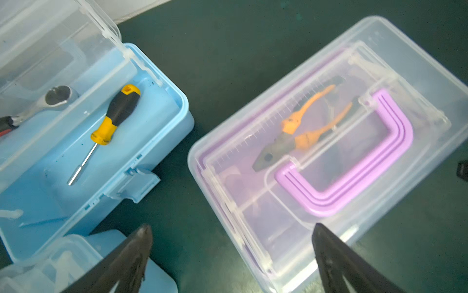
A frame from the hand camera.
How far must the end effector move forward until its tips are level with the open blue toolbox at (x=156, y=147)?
Around 13.2 cm.
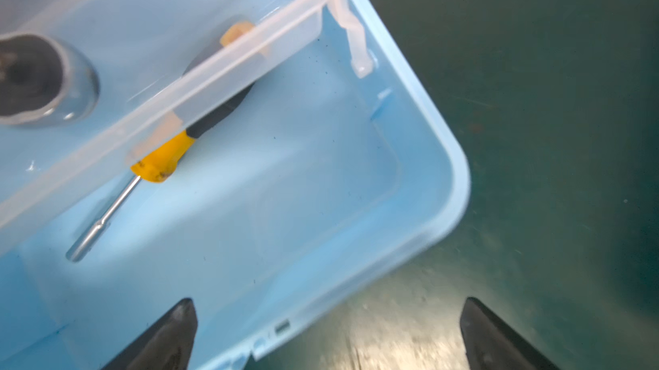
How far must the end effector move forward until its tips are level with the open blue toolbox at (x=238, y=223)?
Around 8.1 cm.
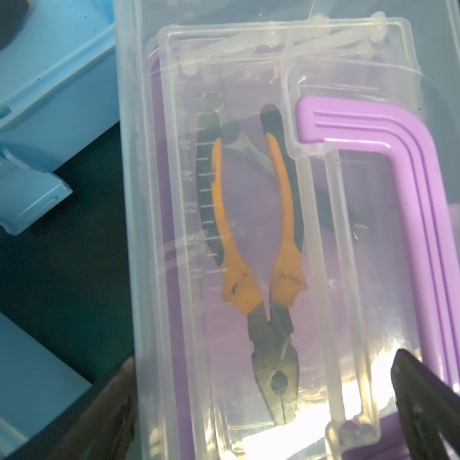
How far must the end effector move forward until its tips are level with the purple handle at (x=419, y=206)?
Around 3.1 cm.
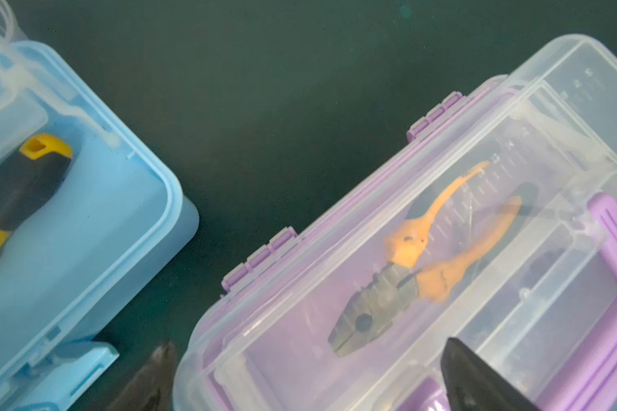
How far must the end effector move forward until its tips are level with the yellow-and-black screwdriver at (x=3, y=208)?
Around 10.8 cm.
